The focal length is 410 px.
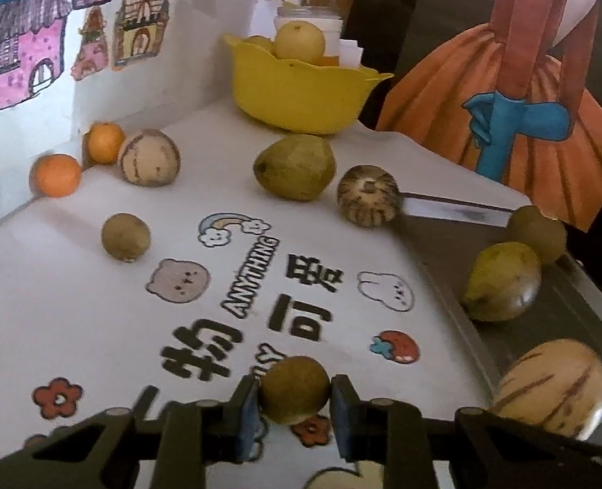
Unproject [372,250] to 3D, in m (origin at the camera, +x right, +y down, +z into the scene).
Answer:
(0.054, 0.004, 0.306)

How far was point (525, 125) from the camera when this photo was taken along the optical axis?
0.766 m

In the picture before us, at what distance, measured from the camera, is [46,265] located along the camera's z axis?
20.0 cm

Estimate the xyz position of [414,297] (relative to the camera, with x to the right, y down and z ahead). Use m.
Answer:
(0.077, 0.035, 0.268)

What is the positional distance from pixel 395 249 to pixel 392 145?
29.8cm

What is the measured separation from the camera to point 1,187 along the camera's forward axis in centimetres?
21.3

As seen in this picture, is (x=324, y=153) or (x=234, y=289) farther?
(x=324, y=153)

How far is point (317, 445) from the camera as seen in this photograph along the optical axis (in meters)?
0.155

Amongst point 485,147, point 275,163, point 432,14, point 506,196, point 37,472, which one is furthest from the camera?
point 485,147

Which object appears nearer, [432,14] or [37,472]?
[37,472]

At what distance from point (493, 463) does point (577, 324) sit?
297 mm

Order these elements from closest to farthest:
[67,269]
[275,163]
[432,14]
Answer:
[67,269], [275,163], [432,14]

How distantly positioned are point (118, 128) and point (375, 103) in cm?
63.1

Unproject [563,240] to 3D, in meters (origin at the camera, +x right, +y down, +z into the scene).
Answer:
(0.247, -0.010, 0.331)

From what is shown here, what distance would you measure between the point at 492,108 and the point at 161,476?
0.889 m

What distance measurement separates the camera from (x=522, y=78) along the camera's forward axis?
0.720 m

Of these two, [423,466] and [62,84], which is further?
[62,84]

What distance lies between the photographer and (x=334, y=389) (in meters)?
0.126

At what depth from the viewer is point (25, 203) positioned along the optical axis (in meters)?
0.241

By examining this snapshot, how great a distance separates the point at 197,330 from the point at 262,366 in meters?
0.037

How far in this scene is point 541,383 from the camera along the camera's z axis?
0.130 meters

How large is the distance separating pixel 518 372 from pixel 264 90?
0.406 metres

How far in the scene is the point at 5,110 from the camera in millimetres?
192
